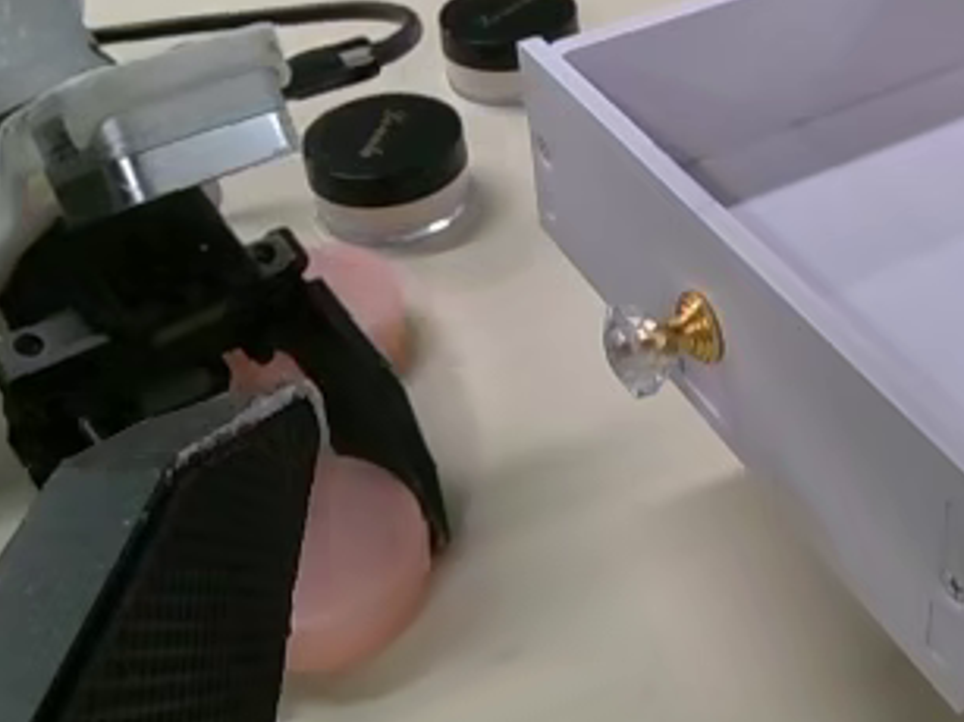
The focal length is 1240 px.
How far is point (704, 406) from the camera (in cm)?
22.6
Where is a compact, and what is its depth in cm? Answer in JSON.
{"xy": [384, 158], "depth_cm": 38.6}
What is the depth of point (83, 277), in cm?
26.8
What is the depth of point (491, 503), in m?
0.307
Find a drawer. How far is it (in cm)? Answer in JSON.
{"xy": [949, 221], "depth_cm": 25.9}
